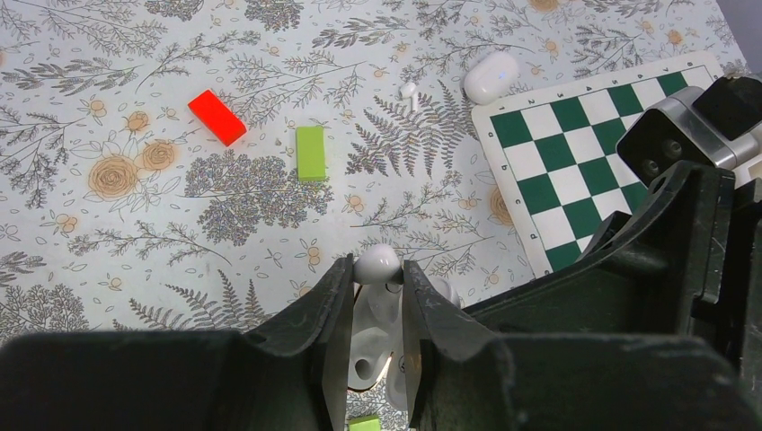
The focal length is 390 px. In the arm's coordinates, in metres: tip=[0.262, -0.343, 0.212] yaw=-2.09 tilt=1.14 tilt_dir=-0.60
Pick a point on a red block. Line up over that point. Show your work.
Red block: at (208, 107)
Spot straight below the gripper: (377, 268)
Offset right in the image ≈ -0.127 m
Offset up in the image ≈ 0.169 m
Image right, in the arm's axes = (cos(yaw), sin(yaw)) = (cos(-2.09), sin(-2.09)) = (-0.496, -0.868)
Image up, in the arm's axes = (-sin(yaw), cos(yaw)) = (0.868, -0.496)
Move = offset right × image right + offset up × image up = -0.127 × (-0.496, -0.868) + 0.169 × (0.868, -0.496) = (0.210, 0.026) m
New position = tip + move = (0.262, -0.343) + (0.210, 0.026) = (0.472, -0.317) m
Length of the move = √(0.210² + 0.026²) = 0.212 m
Already lined up (within 0.02 m)? 0.212 ≥ 0.02, so no
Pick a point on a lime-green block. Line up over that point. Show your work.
Lime-green block: at (310, 153)
Spot straight below the gripper: (377, 268)
Offset right in the image ≈ -0.033 m
Offset up in the image ≈ 0.130 m
Image right, in the arm's axes = (cos(yaw), sin(yaw)) = (cos(-2.09), sin(-2.09)) = (-0.496, -0.868)
Image up, in the arm's axes = (-sin(yaw), cos(yaw)) = (0.868, -0.496)
Move = offset right × image right + offset up × image up = -0.033 × (-0.496, -0.868) + 0.130 × (0.868, -0.496) = (0.129, -0.036) m
New position = tip + move = (0.262, -0.343) + (0.129, -0.036) = (0.391, -0.379) m
Length of the move = √(0.129² + (-0.036)²) = 0.134 m
Already lined up (within 0.02 m)? 0.134 ≥ 0.02, so no
